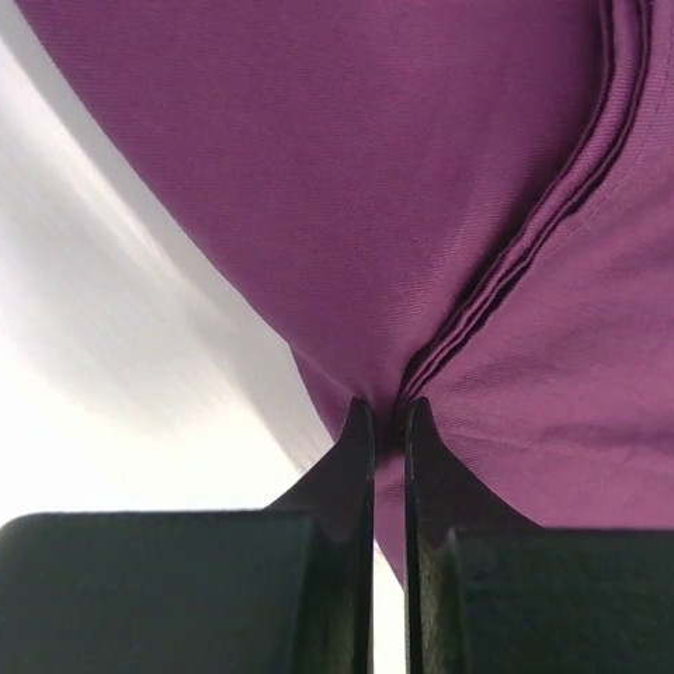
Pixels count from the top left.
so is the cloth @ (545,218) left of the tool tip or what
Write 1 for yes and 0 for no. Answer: 0
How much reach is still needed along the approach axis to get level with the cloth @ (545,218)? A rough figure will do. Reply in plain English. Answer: 38 mm.
